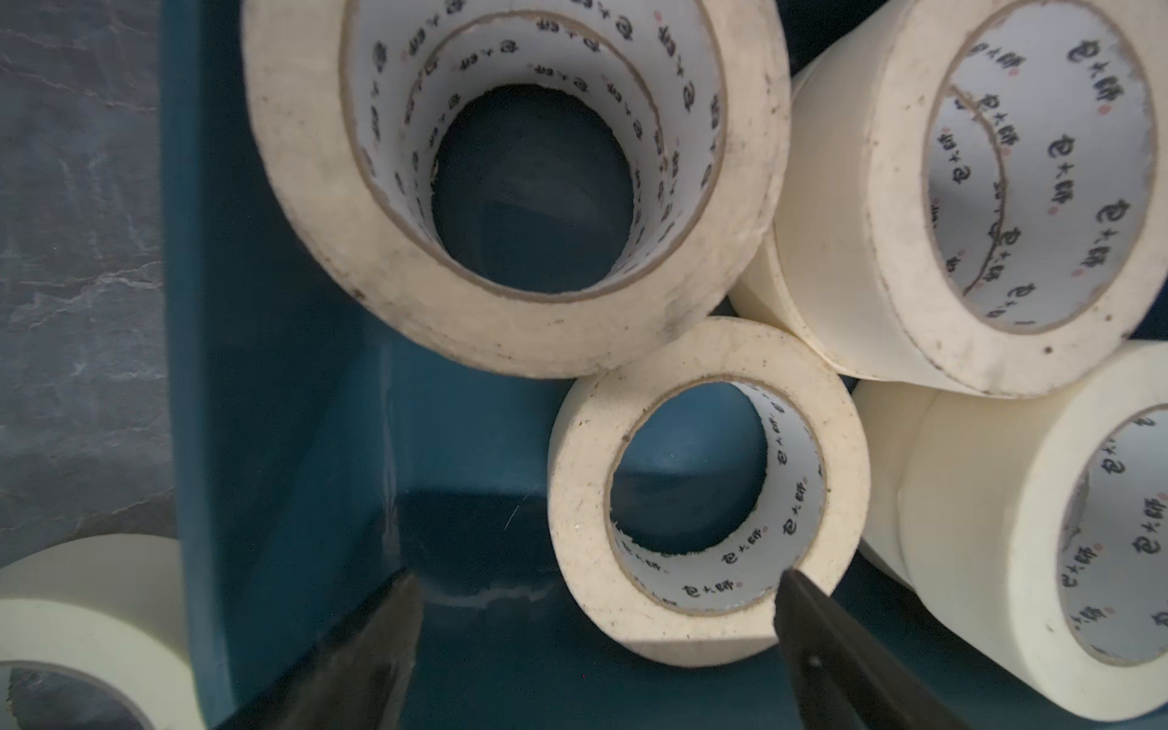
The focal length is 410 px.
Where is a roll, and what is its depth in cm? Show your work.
Location: (687, 609)
Endpoints: (560, 567), (859, 425)
Apparent size = √((859 − 560)² + (567 − 425)²) = 331 px
True size ≈ 11.7 cm
Depth = focal length × true size ÷ apparent size = 410 × 11.7 ÷ 331 = 14.5 cm
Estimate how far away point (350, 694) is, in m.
0.076
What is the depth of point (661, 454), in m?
0.180
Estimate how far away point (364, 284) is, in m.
0.083
